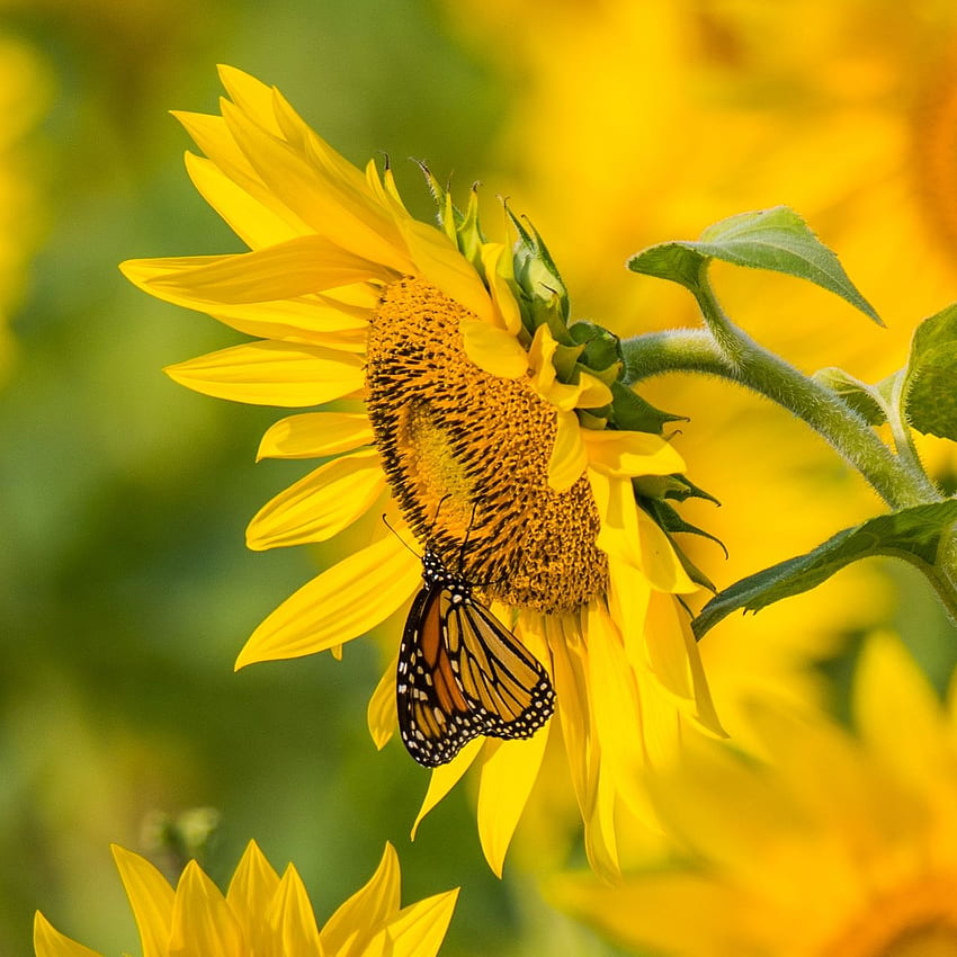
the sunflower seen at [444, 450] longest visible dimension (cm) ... 23
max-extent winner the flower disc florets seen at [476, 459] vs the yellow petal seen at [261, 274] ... flower disc florets
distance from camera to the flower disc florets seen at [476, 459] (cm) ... 67
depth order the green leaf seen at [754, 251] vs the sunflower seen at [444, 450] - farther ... sunflower
